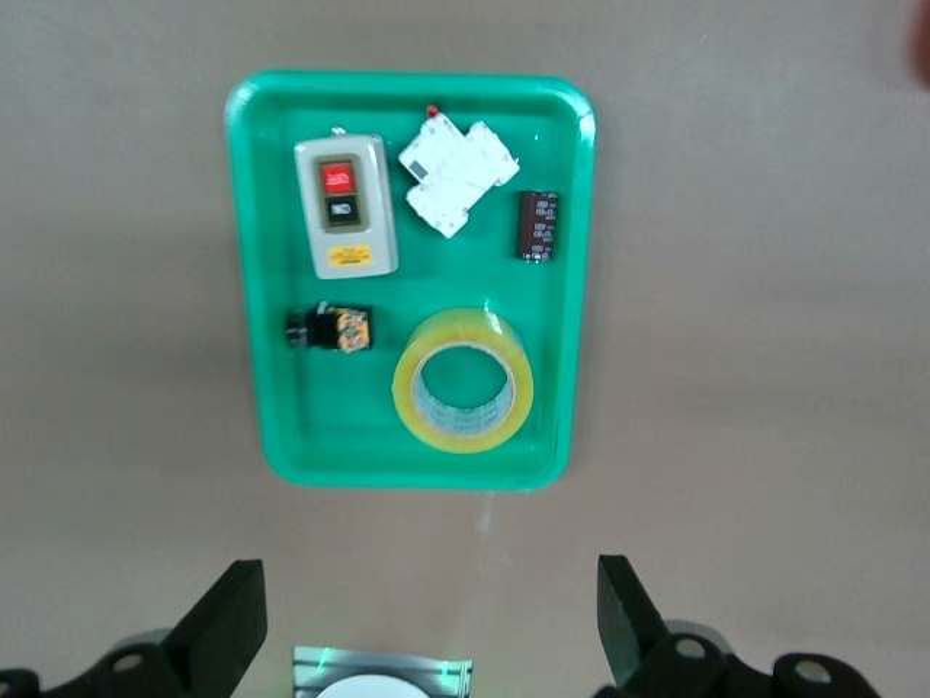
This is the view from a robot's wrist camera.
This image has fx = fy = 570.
To reach the yellow label, the hand has to go left.
Measured at the fingertips, my distance to the tape at x=457, y=429 is 11.9 in.
On the wrist cam picture, the yellow label is away from where the fingers aim, vertically, by 4.4 in up.
